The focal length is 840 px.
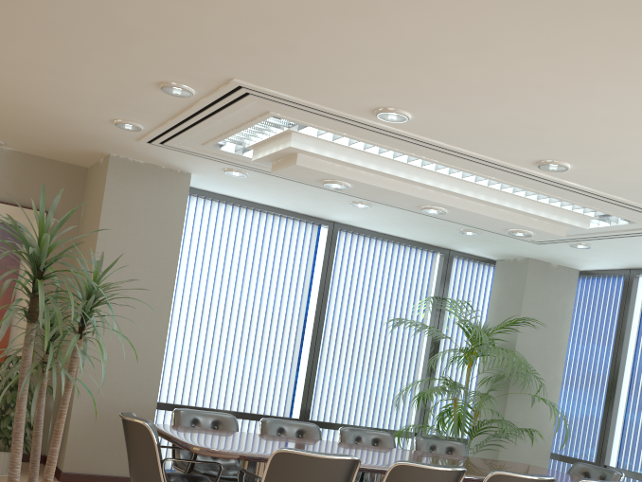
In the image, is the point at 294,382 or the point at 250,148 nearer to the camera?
the point at 250,148

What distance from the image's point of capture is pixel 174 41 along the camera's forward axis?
187 inches

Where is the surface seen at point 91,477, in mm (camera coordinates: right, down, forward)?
(-2132, 2178, 7456)

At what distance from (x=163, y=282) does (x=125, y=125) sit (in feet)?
6.06

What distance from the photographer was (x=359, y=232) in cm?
972

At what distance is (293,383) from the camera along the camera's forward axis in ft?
30.7

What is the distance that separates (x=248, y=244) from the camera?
30.3 ft

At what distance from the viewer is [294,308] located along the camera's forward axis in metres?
9.39

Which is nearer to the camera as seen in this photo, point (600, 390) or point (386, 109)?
point (386, 109)

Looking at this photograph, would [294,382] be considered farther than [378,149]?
Yes

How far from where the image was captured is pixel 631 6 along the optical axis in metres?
3.61

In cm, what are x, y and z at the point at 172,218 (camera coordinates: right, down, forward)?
(-141, -21, 802)

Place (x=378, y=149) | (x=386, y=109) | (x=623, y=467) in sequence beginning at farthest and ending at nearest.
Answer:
(x=623, y=467) > (x=378, y=149) > (x=386, y=109)

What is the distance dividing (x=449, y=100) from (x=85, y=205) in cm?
461

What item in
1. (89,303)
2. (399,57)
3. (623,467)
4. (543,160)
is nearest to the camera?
(89,303)

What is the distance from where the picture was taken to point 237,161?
729 centimetres

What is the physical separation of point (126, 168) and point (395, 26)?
4309mm

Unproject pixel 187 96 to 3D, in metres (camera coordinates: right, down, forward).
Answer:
(-0.87, -0.93, 5.61)

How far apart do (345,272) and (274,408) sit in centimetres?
179

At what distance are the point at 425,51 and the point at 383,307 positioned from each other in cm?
584

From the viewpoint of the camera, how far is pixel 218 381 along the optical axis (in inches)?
352

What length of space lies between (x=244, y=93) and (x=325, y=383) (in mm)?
4848

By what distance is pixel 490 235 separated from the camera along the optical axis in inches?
354
